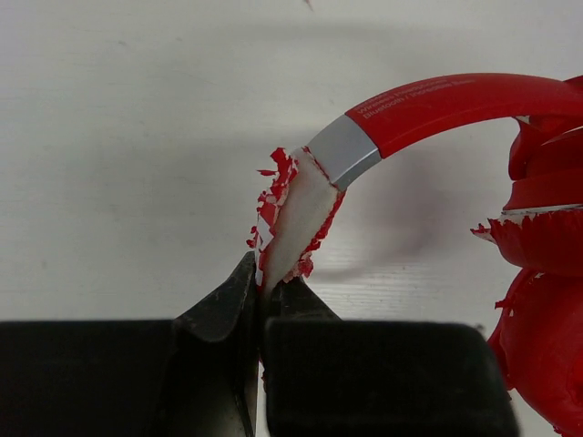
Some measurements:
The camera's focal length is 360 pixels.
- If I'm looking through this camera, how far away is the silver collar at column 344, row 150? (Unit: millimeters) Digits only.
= 93
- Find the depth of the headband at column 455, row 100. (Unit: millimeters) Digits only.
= 94
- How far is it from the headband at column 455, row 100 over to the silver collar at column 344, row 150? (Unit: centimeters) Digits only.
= 3.2
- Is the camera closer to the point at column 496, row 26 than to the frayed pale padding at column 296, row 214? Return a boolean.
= false
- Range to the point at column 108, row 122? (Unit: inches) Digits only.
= 9.7
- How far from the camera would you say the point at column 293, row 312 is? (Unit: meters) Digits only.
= 0.084
